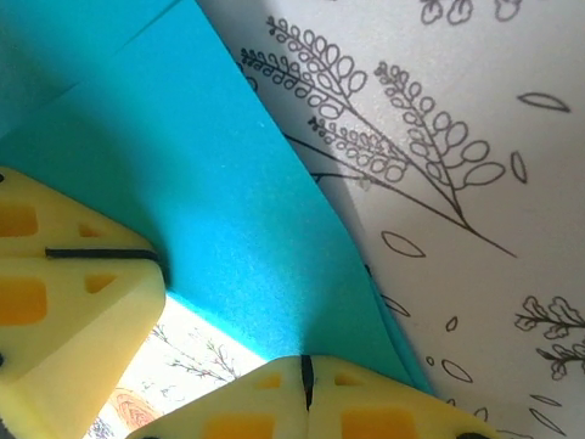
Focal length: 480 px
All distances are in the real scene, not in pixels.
The straight-line distance between the point at (466, 320) and the point at (373, 330) is 1.6 centimeters.
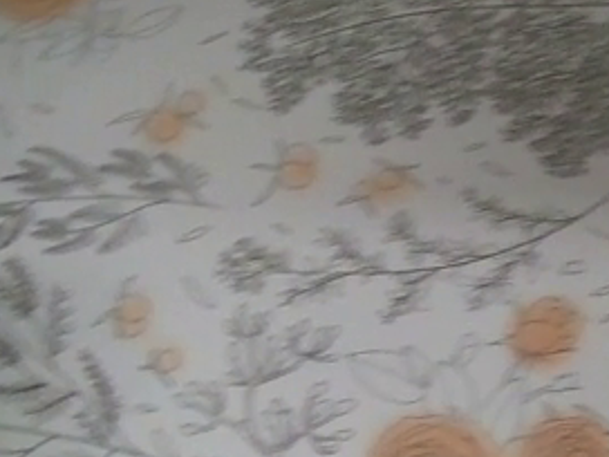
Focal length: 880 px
The straight-line distance between the point at (603, 19) and the point at (316, 81) is 9.4 centimeters.
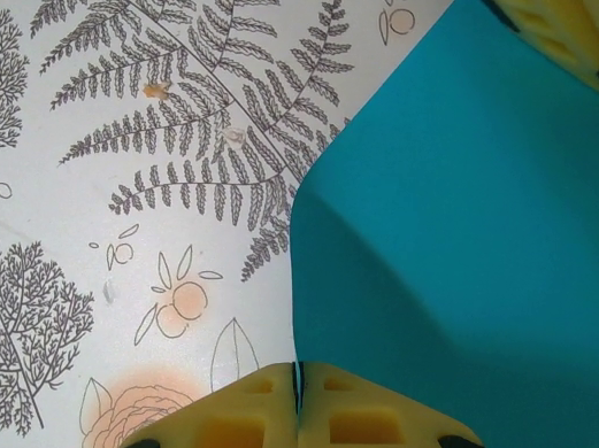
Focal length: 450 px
The straight-line distance between the point at (242, 64) and the point at (337, 125) is 3.4 centimeters.
